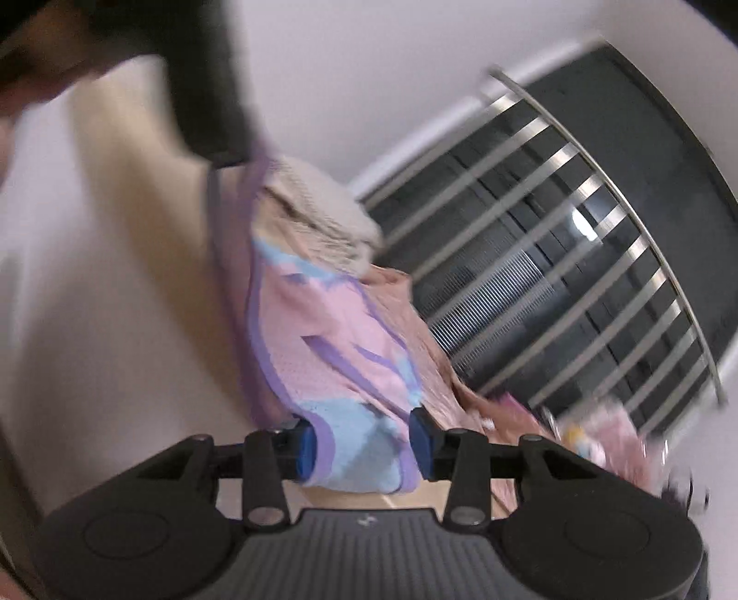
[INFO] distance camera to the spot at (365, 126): 84.5 cm
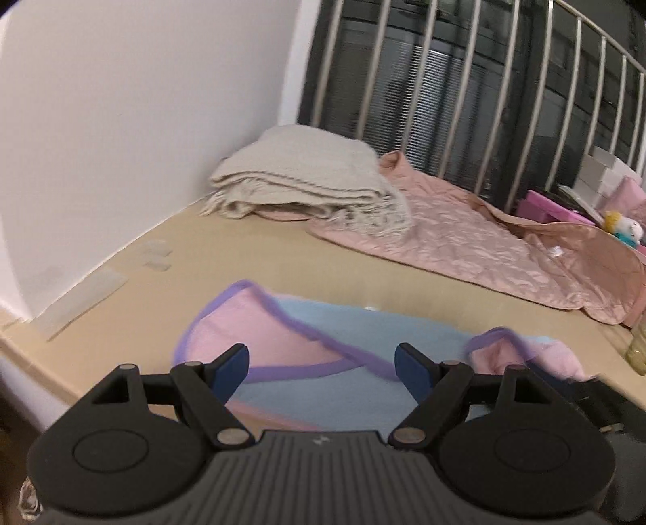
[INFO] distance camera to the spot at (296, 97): 85.0 cm
